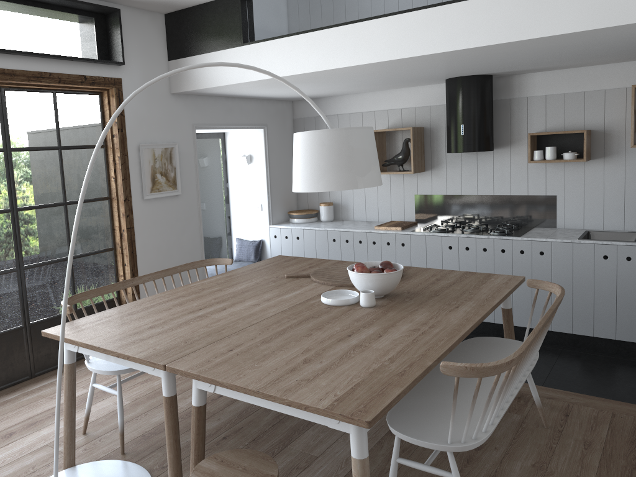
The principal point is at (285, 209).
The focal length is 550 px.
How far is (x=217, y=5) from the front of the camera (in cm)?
450

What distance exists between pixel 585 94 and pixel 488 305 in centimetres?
284

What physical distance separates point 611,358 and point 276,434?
279 cm

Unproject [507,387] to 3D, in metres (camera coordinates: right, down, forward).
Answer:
(0.86, 0.69, 2.13)

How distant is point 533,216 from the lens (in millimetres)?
5052

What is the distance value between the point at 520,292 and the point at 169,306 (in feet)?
10.1

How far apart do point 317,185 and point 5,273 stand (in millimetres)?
2610

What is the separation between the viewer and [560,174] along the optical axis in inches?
192

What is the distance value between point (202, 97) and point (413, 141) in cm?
210

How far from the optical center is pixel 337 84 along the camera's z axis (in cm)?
495

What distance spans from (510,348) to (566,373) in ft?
4.55

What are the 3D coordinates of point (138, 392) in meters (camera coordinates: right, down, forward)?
(-1.01, 1.26, 3.75)

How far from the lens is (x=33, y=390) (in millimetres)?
3893

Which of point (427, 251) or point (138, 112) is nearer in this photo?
point (138, 112)

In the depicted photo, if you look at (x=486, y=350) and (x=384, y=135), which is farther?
(x=384, y=135)

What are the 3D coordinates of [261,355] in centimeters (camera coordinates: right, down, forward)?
(-10, 61, 230)

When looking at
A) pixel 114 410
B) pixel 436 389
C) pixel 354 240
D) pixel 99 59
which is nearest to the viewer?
pixel 436 389

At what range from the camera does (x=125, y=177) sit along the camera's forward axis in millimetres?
4571

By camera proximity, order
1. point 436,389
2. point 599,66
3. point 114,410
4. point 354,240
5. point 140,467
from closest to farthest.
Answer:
point 436,389 → point 140,467 → point 114,410 → point 599,66 → point 354,240

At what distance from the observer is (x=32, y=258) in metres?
4.09

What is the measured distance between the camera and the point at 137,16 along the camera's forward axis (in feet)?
15.2

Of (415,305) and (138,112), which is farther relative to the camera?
(138,112)

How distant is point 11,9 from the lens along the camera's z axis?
3.90 metres
